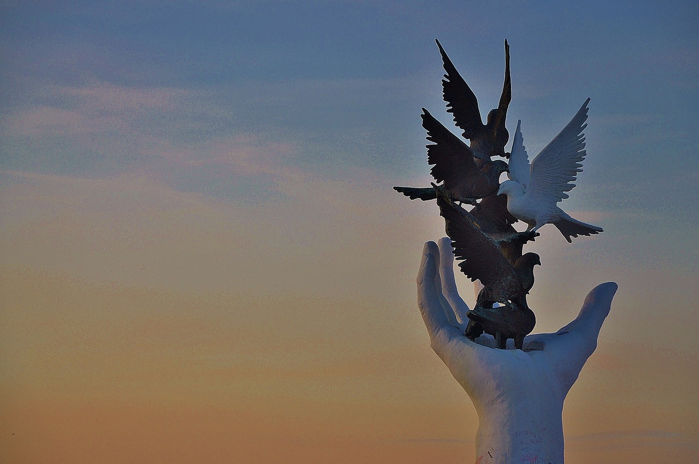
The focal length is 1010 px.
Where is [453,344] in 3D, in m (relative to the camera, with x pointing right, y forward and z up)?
(1.73, 16.81, -1.86)

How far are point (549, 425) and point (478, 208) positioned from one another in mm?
3964

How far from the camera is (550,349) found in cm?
1728

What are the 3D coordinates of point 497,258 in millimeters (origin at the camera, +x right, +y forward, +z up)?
(2509, 17125, -448)

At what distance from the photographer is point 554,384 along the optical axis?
16.8 m

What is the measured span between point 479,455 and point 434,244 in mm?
3677

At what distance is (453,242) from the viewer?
55.8 feet

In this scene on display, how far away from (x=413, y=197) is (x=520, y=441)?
452 centimetres

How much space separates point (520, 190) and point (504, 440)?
422 centimetres

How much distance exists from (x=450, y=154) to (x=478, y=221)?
1.25 metres

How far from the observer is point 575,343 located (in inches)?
692

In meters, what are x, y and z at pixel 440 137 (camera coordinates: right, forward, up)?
(1.56, 17.25, 1.62)

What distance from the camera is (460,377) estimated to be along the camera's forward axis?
1664 centimetres

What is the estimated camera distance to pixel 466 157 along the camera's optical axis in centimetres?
1755

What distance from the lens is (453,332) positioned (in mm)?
17062

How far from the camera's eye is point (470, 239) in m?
17.0

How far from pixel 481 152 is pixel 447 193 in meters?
1.04

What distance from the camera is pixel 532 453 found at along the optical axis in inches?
628
